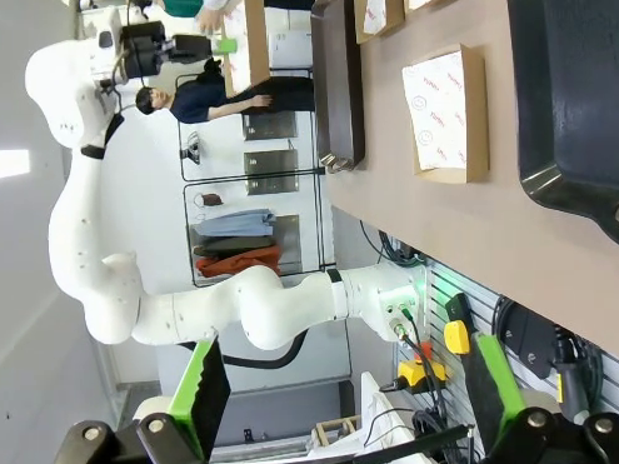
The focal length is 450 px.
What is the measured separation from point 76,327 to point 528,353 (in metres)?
3.73

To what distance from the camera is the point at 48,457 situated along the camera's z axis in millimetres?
2373

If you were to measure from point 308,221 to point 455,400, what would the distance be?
3.84 m

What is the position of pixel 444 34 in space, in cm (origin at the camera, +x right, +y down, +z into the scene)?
(15.9, -23.6, 48.9)

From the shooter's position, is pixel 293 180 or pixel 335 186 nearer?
pixel 335 186

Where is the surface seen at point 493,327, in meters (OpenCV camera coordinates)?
(0.297, 0.157, 0.685)

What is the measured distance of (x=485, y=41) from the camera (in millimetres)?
410

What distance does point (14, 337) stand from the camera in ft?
7.64

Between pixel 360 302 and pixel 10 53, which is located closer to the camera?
pixel 360 302

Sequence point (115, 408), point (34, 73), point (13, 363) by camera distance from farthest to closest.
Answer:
1. point (115, 408)
2. point (13, 363)
3. point (34, 73)

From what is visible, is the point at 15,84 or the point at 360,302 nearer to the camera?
the point at 360,302

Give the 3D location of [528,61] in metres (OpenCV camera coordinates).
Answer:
(0.179, -0.140, 0.324)

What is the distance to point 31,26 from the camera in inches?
108.23

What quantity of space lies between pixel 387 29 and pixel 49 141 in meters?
3.45

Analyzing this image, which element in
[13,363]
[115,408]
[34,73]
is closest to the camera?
[34,73]

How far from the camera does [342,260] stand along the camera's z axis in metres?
4.35

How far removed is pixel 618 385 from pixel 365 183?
0.56m

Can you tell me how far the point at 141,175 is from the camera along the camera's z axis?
13.707ft

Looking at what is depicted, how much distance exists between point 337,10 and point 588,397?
32.83 inches

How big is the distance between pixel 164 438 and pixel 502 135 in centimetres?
41.5

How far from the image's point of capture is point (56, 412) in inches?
106.74

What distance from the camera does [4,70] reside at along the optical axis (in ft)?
7.85

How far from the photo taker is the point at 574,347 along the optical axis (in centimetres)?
48.1
